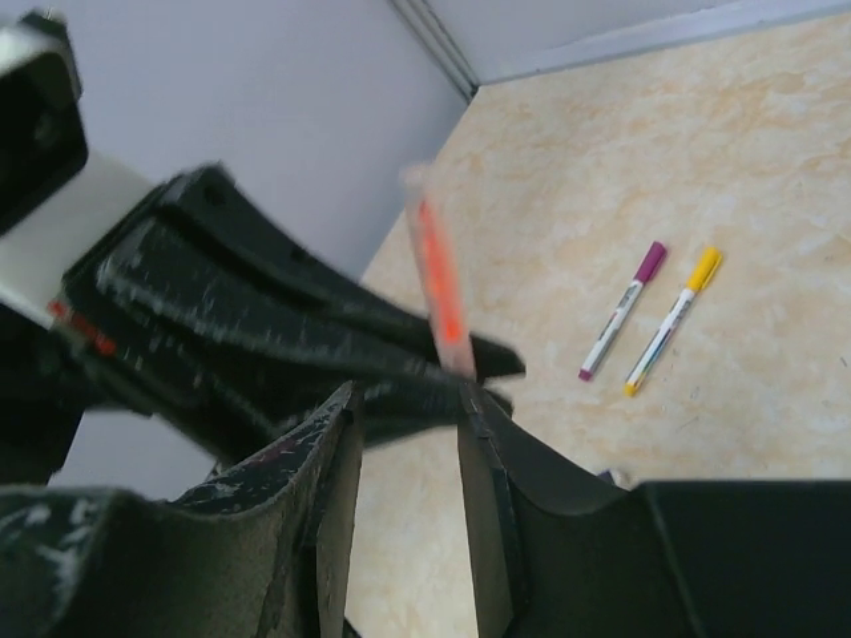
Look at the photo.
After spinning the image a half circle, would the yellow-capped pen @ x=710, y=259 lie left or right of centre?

Left

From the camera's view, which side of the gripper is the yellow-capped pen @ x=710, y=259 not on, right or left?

Left

